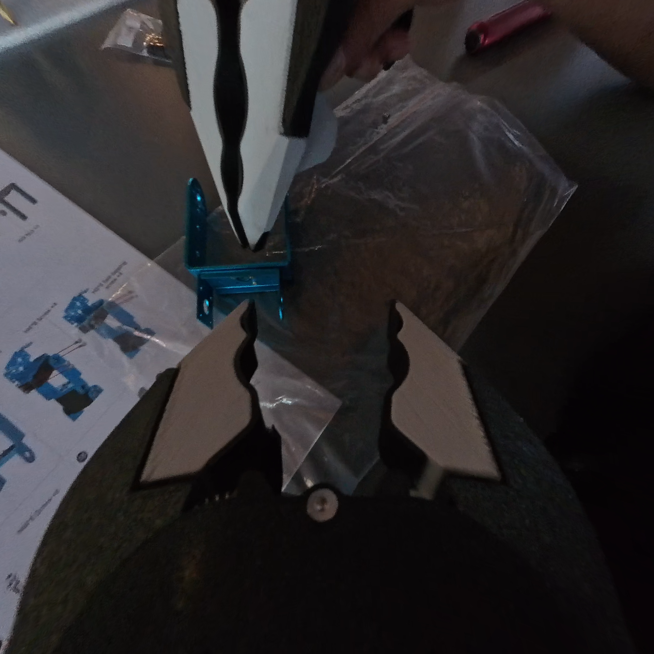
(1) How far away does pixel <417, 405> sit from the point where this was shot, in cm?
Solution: 7.6 centimetres.
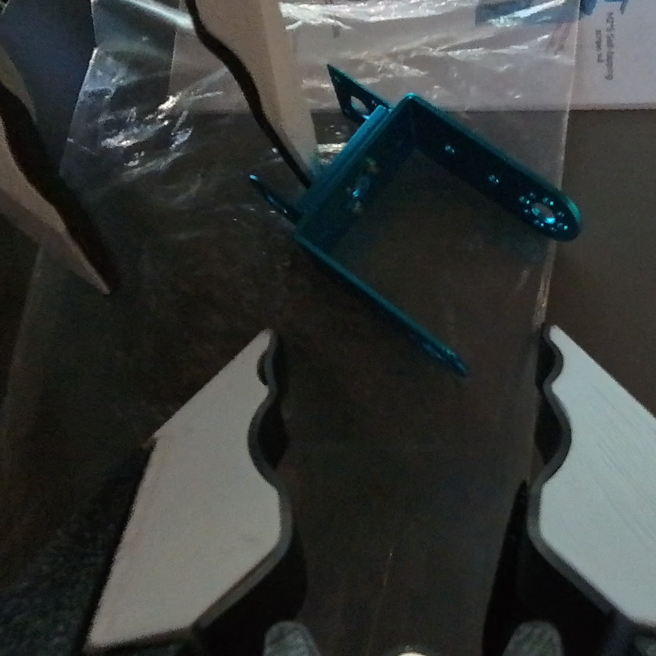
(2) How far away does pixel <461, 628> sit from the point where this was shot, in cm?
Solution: 12.9 centimetres.
